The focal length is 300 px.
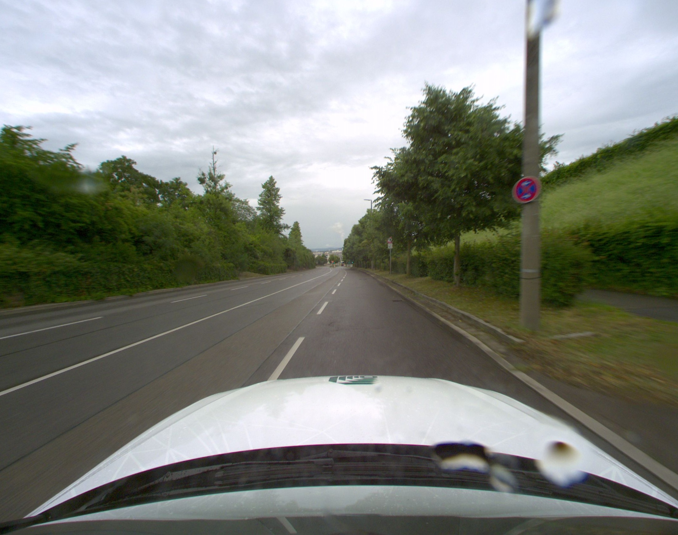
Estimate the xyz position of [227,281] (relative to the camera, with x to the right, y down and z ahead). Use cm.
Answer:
(-952, 118, 2593)

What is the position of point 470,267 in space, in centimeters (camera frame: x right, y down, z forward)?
(502, 1, 1118)

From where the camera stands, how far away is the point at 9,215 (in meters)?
11.5

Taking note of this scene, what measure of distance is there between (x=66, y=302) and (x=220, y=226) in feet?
72.7

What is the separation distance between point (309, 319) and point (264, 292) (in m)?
8.56

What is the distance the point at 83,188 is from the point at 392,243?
68.0 ft

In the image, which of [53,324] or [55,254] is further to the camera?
[55,254]

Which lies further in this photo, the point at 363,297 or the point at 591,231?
the point at 363,297

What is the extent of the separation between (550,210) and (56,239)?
86.0 ft

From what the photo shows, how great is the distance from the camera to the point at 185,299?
13.6 metres

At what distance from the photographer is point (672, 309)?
5350 millimetres

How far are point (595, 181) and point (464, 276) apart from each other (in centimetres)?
1160

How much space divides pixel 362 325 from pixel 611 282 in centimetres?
778

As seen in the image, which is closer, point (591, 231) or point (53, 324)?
point (53, 324)

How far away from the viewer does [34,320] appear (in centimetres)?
861

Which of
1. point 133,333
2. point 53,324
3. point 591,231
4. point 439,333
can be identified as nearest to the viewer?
point 439,333

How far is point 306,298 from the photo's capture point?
523 inches

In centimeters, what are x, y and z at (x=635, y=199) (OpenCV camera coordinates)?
(1231, -279, 1186)

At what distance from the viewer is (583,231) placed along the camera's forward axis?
9.69m

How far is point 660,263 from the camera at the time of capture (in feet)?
23.9

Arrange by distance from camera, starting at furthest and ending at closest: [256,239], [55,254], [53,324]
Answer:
[256,239] > [55,254] > [53,324]

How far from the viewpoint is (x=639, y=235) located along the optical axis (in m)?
7.59

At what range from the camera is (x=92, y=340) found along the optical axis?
6353 mm
